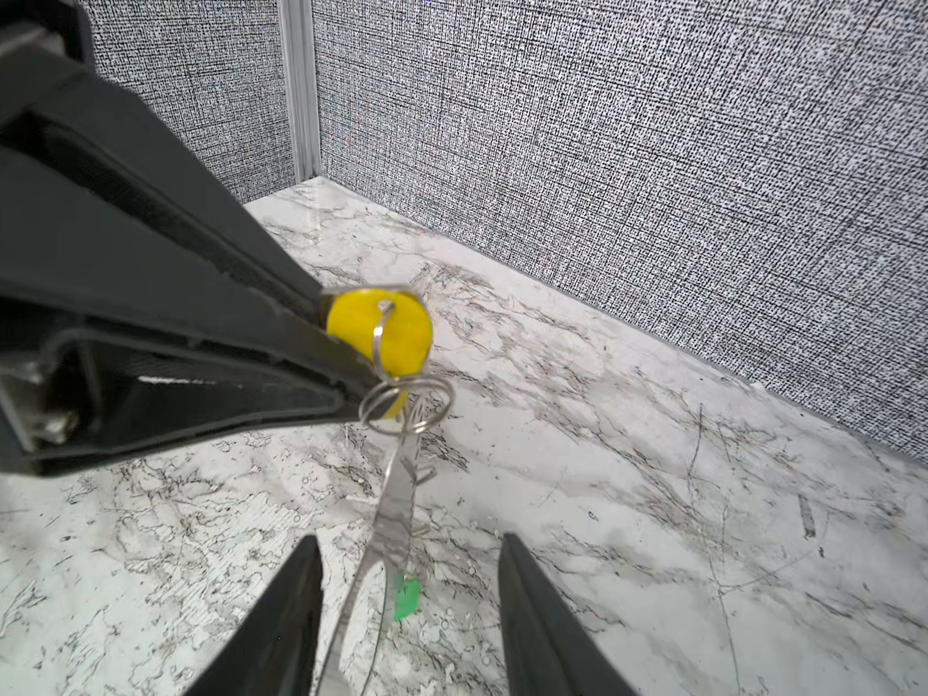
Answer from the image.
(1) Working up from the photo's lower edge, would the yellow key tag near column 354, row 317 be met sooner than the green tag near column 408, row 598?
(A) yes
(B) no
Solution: B
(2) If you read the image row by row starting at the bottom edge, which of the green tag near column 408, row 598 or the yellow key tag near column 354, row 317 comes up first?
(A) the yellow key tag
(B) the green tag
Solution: B
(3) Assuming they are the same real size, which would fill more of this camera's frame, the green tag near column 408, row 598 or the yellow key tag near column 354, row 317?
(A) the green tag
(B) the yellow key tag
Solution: B
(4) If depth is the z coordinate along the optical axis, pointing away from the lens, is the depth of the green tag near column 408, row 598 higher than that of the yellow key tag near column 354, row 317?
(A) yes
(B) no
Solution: A
